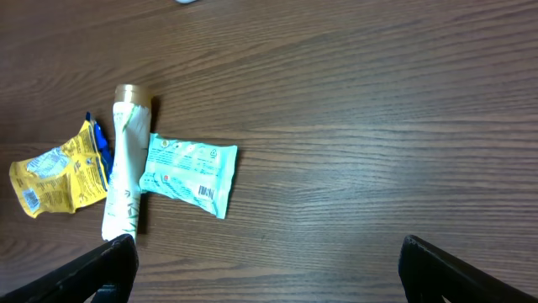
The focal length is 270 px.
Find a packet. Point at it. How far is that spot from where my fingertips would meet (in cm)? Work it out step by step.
Where the fingertips would meet: at (265, 250), depth ≈ 9.5 cm
Packet: at (187, 175), depth ≈ 33.4 cm
Ahead = object depth − fingertip depth = 33.4 − 9.5 = 23.9 cm
Right of the fingertips ≈ -9.6 cm
Down from the fingertips ≈ -0.4 cm
Distance = √(ahead² + right² + down²) = √(23.9² + (-9.6)² + (-0.4)²) = 25.8 cm
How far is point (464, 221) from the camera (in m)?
0.26
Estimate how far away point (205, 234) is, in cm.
33.7
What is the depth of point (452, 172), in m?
0.27
